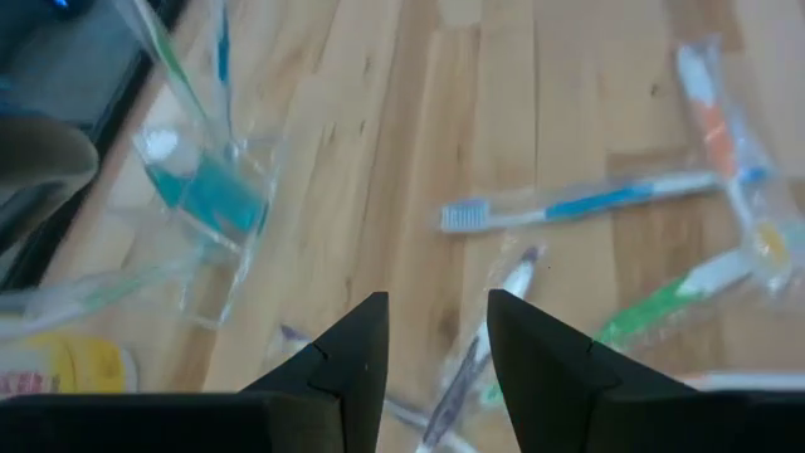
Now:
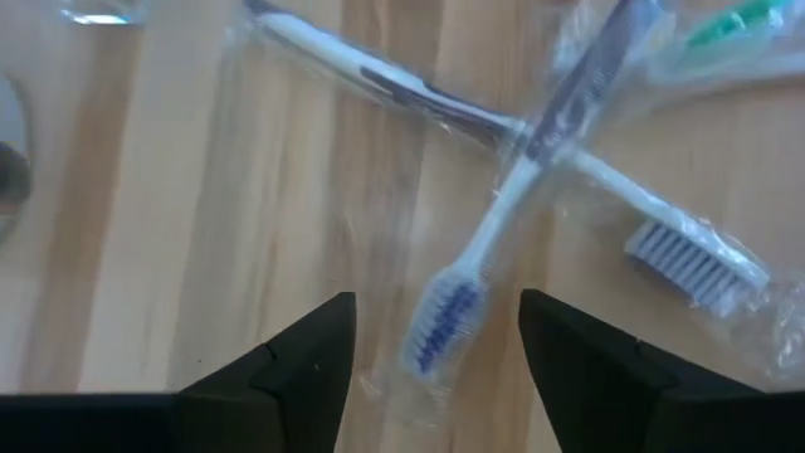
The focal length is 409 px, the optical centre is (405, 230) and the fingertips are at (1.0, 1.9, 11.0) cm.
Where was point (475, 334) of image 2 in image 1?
out of view
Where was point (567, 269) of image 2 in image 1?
out of view
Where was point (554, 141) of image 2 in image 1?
[439, 430]
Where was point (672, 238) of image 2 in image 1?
out of view
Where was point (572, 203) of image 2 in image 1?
out of view
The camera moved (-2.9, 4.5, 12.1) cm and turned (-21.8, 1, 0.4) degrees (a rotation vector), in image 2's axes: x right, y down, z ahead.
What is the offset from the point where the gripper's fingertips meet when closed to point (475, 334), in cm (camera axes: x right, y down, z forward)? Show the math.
Same point in image 1: out of view, so can't triangulate
Depth by eye ≈ 12.6 cm
Right of the camera = (x - centre x) * depth / focal length = (475 - 405) * 12.6 / 409 = 2.2 cm
Down from the camera = (y - centre y) * depth / focal length = (334 - 230) * 12.6 / 409 = 3.2 cm
Offset = (right, down, depth) - fingertips = (2.2, 3.2, 12.6) - (1.0, 1.9, 11.0) = (1.2, 1.3, 1.6) cm
Between the fingers? maybe
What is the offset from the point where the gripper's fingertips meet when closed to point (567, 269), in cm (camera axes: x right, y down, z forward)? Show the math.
Same point in image 1: out of view, so can't triangulate
Depth by eye ≈ 12.0 cm
Right of the camera = (x - centre x) * depth / focal length = (567 - 405) * 12.0 / 409 = 4.8 cm
Down from the camera = (y - centre y) * depth / focal length = (269 - 230) * 12.0 / 409 = 1.1 cm
Offset = (right, down, depth) - fingertips = (4.8, 1.1, 12.0) - (1.0, 1.9, 11.0) = (3.8, -0.8, 1.0) cm
Between the fingers? maybe
